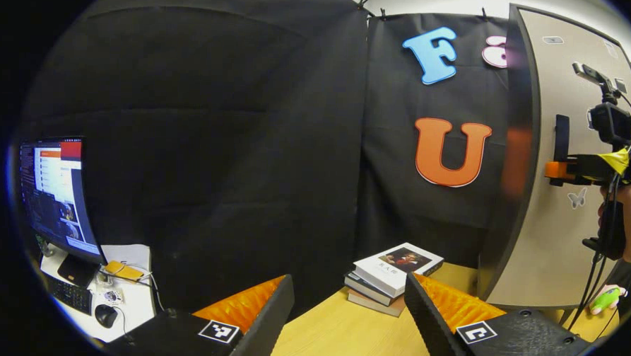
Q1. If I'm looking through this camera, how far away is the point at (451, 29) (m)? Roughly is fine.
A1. 0.72m

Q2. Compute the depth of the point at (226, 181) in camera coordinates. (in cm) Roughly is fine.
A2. 65cm

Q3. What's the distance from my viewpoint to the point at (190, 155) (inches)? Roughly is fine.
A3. 22in

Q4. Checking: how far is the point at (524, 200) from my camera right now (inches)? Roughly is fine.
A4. 11in

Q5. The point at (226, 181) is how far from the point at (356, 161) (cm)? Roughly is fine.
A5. 55cm

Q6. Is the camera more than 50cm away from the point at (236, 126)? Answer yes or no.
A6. Yes

